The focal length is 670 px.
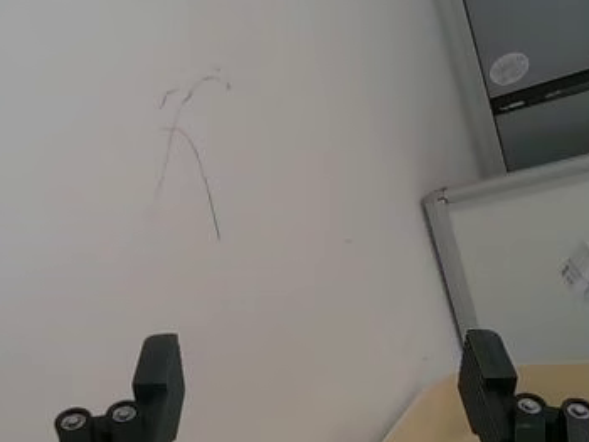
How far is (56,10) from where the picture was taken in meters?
0.512

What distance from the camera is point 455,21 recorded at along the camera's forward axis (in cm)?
111.3

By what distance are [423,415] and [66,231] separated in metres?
0.383

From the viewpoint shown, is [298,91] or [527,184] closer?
[298,91]

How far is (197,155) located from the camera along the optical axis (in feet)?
2.000

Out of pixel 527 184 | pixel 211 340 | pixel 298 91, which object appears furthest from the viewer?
pixel 527 184

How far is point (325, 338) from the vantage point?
28.23 inches

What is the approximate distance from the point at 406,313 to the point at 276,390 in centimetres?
28.3

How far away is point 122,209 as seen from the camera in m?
0.530

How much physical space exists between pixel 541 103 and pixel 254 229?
640mm

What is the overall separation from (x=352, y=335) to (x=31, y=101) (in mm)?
431

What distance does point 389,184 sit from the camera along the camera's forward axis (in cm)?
88.0

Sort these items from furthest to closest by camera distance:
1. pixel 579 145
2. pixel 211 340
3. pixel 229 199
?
pixel 579 145 → pixel 229 199 → pixel 211 340

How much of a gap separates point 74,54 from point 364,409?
482 mm

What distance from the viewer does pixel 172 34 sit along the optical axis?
2.001ft

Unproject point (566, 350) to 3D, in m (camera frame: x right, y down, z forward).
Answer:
(0.370, 0.176, 0.878)

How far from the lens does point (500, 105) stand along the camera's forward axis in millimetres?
1111

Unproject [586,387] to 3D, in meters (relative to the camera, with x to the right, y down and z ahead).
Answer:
(0.282, 0.161, 0.618)

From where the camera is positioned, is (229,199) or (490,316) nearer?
(229,199)

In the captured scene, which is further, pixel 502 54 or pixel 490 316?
pixel 502 54

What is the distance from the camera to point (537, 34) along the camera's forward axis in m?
1.060

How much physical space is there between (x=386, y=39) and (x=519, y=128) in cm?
31.1

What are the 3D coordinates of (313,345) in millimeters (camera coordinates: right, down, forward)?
(21, 133, 699)
